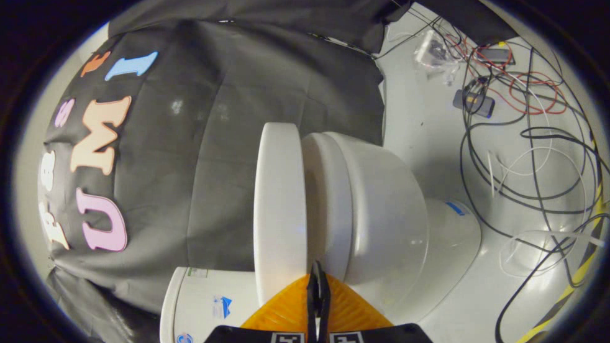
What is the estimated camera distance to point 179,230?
62.9cm

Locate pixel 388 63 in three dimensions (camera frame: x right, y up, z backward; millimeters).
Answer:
(373, 610, -781)

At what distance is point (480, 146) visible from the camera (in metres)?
0.342

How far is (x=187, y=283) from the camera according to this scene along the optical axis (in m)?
0.396

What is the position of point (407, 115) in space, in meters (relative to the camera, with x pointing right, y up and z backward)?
(0.356, 0.241, -0.642)

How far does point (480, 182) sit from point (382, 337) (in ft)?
1.528

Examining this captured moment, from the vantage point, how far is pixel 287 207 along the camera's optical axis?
13.3cm

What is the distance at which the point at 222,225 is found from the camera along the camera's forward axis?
2.194ft

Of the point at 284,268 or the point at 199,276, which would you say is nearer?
the point at 284,268

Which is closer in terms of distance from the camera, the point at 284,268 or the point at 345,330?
the point at 345,330

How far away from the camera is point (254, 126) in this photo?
72.4 cm

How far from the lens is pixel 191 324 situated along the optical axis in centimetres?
26.7

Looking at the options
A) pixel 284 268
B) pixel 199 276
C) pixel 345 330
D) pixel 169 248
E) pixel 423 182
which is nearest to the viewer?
pixel 345 330

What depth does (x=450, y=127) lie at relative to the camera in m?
0.442

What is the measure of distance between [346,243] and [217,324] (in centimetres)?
41.6

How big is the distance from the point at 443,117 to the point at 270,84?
632 mm

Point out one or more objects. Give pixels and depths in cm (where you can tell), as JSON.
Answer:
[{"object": "pale floor", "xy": [433, 121], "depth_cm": 51.0}, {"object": "white tank", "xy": [204, 304], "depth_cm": 33.8}, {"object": "pedestal", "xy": [452, 239]}, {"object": "seat", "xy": [328, 208]}, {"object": "black cloth wall", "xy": [216, 152], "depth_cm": 68.7}]

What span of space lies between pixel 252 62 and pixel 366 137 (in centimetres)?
61.2
